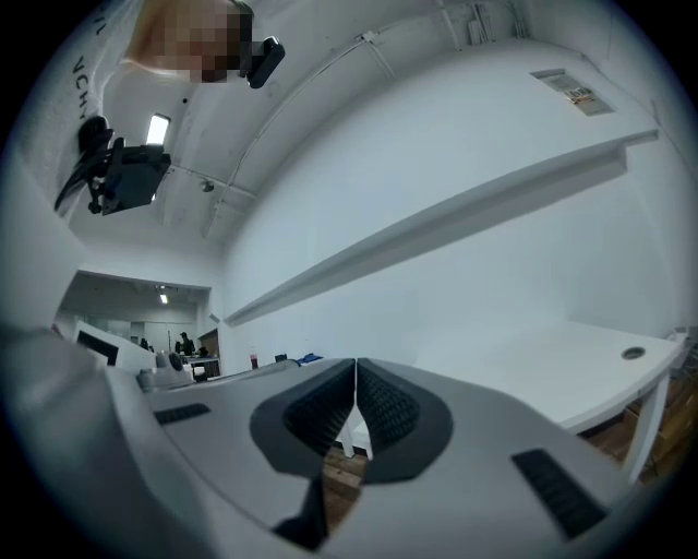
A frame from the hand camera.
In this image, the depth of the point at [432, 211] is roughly 76.1 cm.
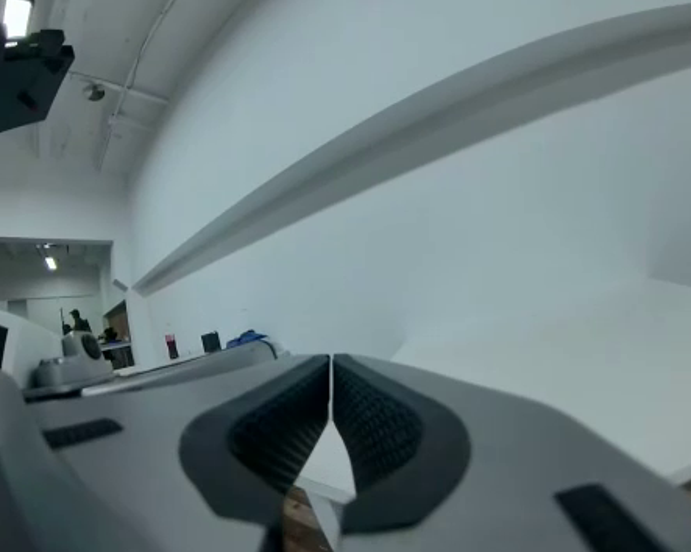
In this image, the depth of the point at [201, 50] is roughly 127.5 cm.
